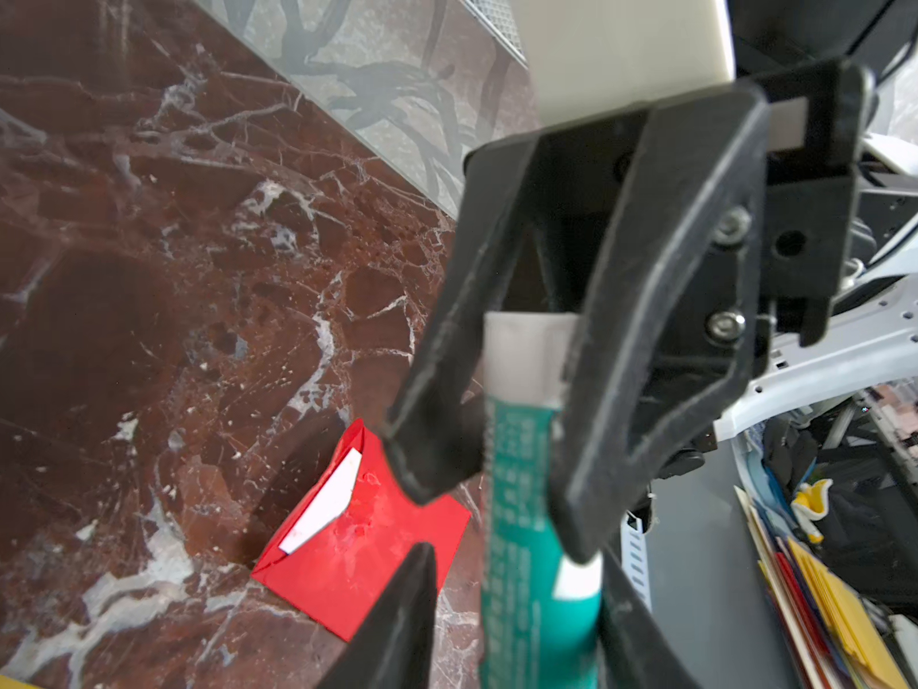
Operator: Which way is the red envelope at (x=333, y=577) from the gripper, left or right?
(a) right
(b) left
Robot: b
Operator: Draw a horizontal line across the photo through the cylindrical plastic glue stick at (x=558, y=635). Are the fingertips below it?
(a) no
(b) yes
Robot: a
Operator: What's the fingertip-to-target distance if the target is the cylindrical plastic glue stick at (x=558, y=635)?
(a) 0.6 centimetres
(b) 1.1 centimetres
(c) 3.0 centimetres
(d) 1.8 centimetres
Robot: c
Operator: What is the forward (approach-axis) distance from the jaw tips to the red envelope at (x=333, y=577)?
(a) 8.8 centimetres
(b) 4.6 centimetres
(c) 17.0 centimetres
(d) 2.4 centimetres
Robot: a
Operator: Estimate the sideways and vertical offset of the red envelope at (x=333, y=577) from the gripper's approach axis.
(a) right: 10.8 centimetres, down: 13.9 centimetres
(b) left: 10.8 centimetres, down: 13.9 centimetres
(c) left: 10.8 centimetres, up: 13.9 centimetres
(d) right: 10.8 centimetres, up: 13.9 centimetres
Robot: b
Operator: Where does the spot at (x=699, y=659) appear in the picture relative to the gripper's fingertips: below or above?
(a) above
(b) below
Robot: b
